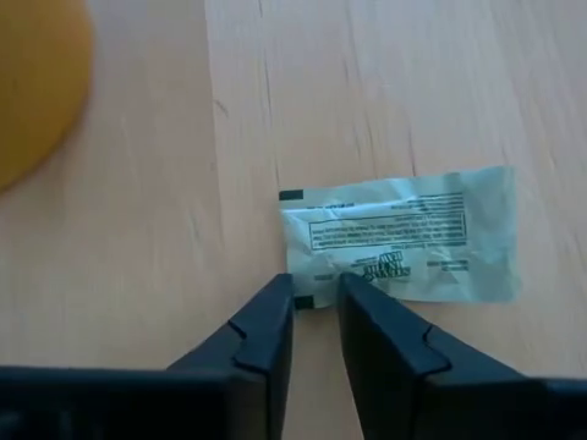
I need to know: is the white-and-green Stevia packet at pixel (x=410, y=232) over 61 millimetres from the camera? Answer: yes
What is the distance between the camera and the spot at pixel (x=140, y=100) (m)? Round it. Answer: The spot at pixel (x=140, y=100) sits 0.11 metres from the camera.
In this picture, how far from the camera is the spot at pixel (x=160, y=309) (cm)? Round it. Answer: In camera coordinates, the spot at pixel (x=160, y=309) has a depth of 10 centimetres.
